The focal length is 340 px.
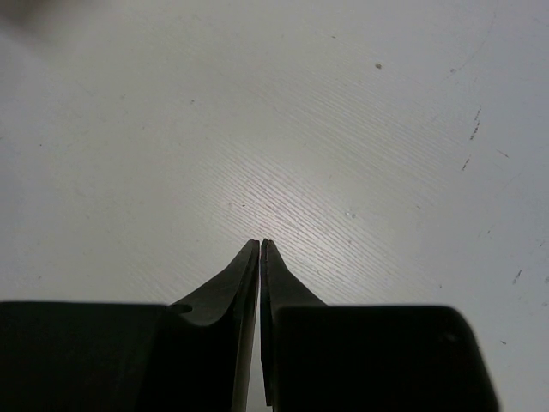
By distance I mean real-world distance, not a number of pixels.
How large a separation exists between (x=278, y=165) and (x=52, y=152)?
0.701ft

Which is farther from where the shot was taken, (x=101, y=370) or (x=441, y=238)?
(x=441, y=238)

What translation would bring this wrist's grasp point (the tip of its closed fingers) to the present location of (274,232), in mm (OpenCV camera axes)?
(6, 1, 140)

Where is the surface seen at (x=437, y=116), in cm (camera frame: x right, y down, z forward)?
(15.4, -9.0, 31.7)

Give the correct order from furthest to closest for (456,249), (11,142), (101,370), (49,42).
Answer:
(49,42)
(11,142)
(456,249)
(101,370)

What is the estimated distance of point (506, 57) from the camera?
33.3cm

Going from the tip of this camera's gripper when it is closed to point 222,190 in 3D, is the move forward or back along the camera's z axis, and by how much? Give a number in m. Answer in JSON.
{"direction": "forward", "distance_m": 0.151}

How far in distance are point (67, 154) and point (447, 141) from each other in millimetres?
356

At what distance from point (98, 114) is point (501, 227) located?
38.5cm

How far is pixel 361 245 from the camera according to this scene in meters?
0.285

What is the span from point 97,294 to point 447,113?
354mm

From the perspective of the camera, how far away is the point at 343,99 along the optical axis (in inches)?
12.72

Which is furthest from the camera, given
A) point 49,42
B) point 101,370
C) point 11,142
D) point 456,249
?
point 49,42

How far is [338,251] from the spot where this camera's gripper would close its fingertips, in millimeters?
148

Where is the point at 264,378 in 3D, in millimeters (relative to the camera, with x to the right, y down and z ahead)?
(-2, 31, 62)

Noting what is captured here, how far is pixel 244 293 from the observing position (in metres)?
0.091

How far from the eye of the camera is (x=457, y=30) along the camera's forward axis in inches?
13.50

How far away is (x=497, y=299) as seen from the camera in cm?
27.1

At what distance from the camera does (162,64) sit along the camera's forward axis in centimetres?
33.8

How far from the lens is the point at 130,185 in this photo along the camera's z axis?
11.95 inches

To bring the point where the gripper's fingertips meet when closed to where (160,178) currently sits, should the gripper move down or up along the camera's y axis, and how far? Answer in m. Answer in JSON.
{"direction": "up", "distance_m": 0.046}

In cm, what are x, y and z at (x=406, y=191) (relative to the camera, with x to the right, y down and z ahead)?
(11.7, -1.7, 29.7)

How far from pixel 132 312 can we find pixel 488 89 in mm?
387

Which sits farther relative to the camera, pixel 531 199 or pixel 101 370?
pixel 531 199

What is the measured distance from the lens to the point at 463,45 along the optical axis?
33.8 centimetres

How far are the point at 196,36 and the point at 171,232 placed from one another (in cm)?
20.7

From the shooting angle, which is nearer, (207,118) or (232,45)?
(207,118)
